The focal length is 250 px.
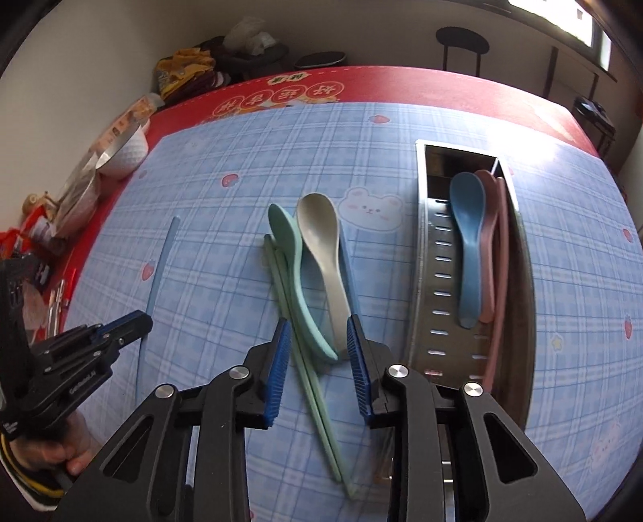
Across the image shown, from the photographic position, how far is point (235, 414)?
6.0 centimetres

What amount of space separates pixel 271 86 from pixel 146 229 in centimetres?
39.8

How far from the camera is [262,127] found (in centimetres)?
34.7

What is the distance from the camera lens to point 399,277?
196mm

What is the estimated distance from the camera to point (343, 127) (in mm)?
303

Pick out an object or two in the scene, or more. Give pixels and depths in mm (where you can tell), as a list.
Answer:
- beige spoon (323, 240): 212 mm
- pink spoon (488, 240): 169 mm
- steel tray (430, 257)
- blue spoon (468, 224): 188 mm
- green spoon (293, 264): 195 mm

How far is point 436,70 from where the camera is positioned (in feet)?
1.19

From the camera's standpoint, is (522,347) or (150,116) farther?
(150,116)

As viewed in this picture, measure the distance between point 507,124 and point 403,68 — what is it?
10.25 inches

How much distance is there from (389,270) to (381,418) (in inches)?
5.85

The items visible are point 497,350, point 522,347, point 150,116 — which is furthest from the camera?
point 150,116

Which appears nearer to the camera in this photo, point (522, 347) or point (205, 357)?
point (522, 347)

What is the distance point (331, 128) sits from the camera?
1.005 feet

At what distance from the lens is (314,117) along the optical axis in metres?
0.33

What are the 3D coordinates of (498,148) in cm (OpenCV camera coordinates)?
(24.2, -15.8, 23.7)

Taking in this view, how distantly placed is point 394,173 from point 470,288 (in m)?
0.15

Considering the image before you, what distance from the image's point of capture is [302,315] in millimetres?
178

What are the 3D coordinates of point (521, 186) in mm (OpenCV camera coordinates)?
(239, -94, 206)
